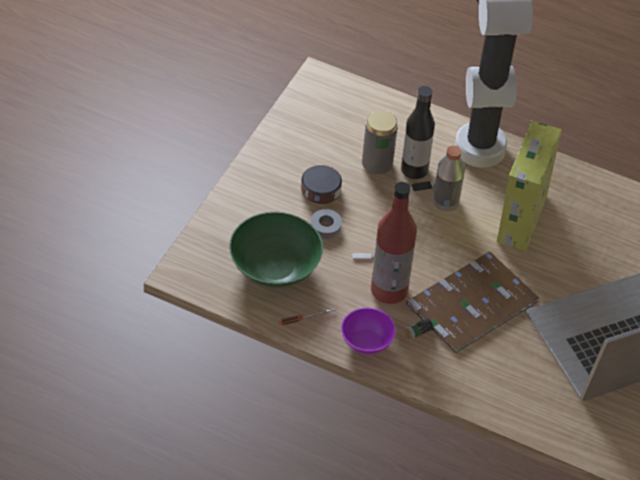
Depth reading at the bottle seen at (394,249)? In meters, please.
3.47 m.

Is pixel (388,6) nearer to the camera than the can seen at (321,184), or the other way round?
The can seen at (321,184).

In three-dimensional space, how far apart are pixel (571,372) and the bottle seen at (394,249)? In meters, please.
0.42 m.

